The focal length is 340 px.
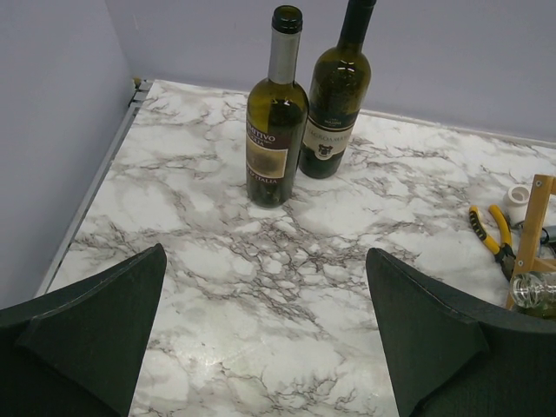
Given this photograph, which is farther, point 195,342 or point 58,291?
point 195,342

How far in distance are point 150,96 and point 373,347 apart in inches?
22.76

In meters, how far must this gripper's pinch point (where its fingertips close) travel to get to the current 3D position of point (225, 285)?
0.342

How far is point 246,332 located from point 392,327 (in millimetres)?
359

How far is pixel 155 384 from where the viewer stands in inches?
15.98

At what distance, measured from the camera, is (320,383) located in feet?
1.385

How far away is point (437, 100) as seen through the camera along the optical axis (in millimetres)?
646

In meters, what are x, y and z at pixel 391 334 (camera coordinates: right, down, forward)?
(0.038, 0.042, 0.118)

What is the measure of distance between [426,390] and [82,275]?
0.487 m

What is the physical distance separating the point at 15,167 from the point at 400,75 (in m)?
0.609

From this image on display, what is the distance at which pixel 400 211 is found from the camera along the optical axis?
1.843 ft

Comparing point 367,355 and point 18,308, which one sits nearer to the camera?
point 18,308

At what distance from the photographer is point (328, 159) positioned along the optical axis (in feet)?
1.743

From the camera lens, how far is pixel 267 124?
0.387 metres

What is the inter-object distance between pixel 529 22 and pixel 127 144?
26.17 inches

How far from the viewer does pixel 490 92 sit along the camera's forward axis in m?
0.616

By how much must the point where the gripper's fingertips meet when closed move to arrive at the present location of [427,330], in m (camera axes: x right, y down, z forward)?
(0.046, 0.012, -0.060)

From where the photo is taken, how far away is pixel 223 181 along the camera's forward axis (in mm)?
561

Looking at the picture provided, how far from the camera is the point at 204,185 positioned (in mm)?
553

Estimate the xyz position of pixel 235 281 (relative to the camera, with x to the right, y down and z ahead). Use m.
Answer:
(-0.063, 0.097, 0.477)

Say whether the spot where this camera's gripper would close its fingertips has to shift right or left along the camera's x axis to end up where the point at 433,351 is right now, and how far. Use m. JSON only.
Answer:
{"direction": "right", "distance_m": 0.046}

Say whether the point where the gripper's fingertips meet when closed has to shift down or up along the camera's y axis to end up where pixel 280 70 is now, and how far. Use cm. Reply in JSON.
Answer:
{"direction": "up", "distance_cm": 16.4}

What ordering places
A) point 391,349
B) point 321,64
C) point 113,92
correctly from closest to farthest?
point 391,349 < point 321,64 < point 113,92

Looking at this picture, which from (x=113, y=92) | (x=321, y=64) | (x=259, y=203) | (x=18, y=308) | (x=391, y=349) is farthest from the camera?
(x=113, y=92)

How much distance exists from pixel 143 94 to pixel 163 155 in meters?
0.173

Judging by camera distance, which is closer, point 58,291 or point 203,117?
point 58,291

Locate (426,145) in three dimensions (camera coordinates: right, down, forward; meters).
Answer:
(0.275, -0.127, 0.643)
